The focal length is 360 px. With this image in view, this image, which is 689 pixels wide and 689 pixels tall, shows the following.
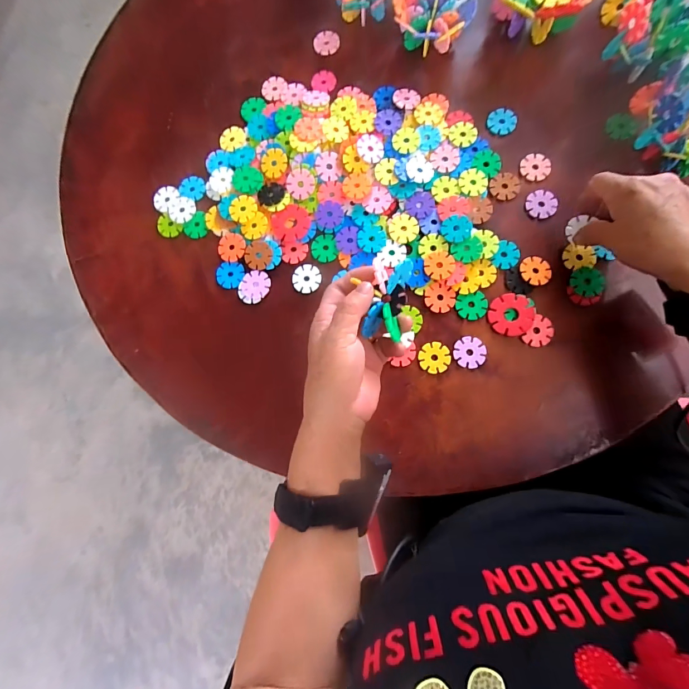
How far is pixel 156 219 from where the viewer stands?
0.418 m

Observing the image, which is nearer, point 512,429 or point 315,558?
point 315,558

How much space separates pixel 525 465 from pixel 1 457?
1170mm

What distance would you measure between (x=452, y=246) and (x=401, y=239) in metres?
0.054

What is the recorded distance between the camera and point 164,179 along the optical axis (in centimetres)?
42.5

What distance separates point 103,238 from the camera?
0.420m

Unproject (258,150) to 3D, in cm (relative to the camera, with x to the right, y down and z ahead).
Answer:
(-10.0, -22.5, 41.3)

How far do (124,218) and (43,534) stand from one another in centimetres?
93.1

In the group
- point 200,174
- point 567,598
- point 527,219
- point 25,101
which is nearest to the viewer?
point 567,598

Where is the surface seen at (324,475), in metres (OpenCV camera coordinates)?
(-0.015, 0.097, 0.265)

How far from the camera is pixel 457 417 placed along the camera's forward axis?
0.354 metres

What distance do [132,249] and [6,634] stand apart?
112.3cm

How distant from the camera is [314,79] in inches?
16.96

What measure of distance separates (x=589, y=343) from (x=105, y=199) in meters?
0.561

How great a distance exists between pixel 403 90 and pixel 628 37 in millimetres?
218

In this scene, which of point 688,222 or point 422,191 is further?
point 422,191

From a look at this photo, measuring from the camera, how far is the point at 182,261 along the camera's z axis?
40.9cm

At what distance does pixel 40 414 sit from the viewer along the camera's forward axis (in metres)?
0.918

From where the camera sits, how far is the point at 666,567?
0.616 feet

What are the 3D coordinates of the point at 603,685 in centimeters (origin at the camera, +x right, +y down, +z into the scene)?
(10.9, 14.4, 15.0)

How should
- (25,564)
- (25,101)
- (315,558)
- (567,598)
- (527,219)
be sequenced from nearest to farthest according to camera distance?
(567,598), (315,558), (527,219), (25,564), (25,101)

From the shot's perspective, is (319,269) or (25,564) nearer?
(319,269)

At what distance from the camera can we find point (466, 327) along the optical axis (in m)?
0.369
